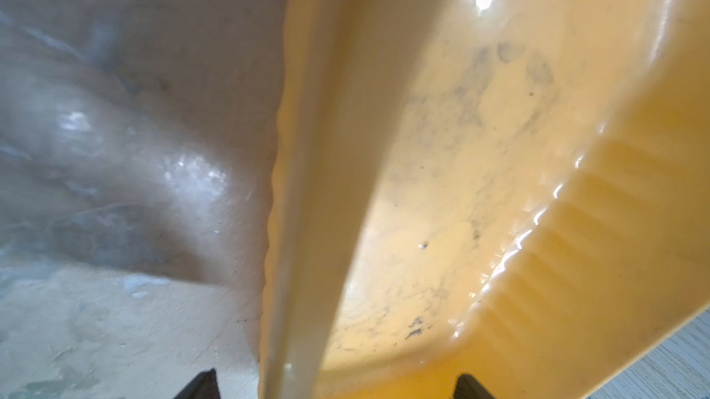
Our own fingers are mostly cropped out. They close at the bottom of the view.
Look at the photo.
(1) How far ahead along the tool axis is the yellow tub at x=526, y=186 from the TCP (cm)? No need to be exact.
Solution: 6 cm.
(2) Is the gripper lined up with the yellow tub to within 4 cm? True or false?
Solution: False.
